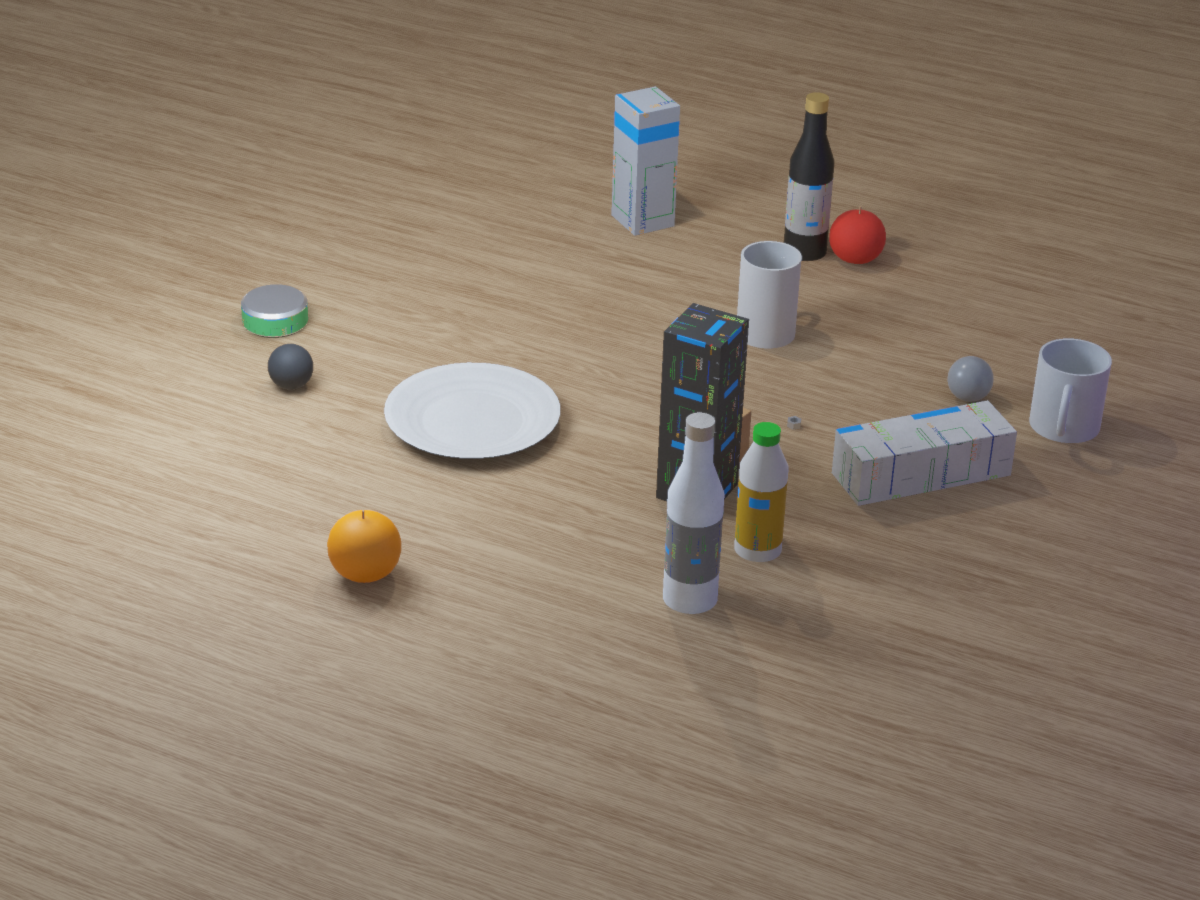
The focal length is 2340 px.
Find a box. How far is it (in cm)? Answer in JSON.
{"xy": [702, 387], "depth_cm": 261.2}
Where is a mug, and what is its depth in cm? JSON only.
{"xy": [769, 292], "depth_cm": 296.6}
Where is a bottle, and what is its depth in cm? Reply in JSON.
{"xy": [761, 496], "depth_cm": 257.7}
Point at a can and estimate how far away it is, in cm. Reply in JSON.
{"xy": [274, 311], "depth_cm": 299.0}
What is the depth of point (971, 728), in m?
2.398
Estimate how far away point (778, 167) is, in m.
3.440
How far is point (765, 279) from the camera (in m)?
2.957
